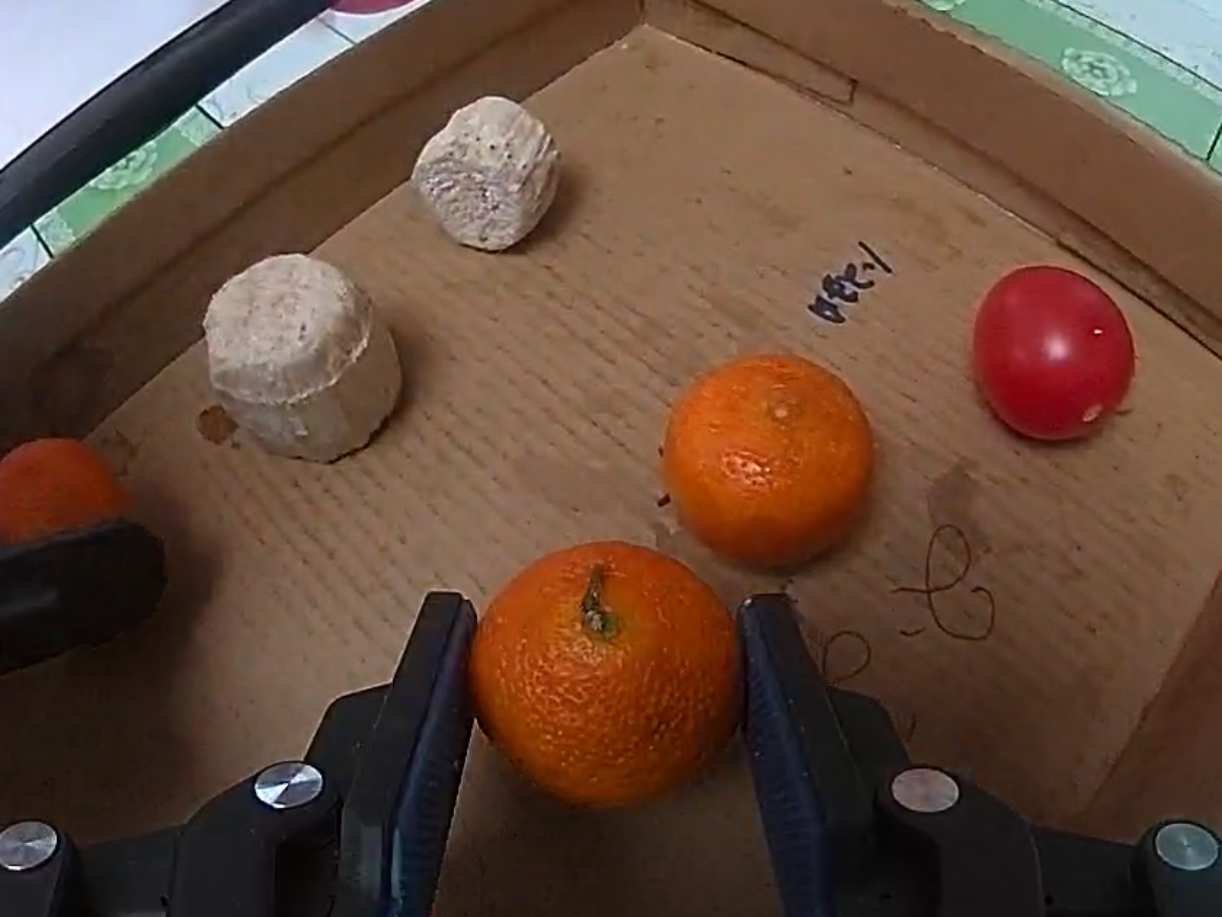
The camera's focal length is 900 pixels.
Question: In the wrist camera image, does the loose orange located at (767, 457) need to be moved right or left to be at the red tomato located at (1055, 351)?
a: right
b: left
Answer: a

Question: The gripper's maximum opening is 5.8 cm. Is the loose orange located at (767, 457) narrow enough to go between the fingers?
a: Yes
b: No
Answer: a

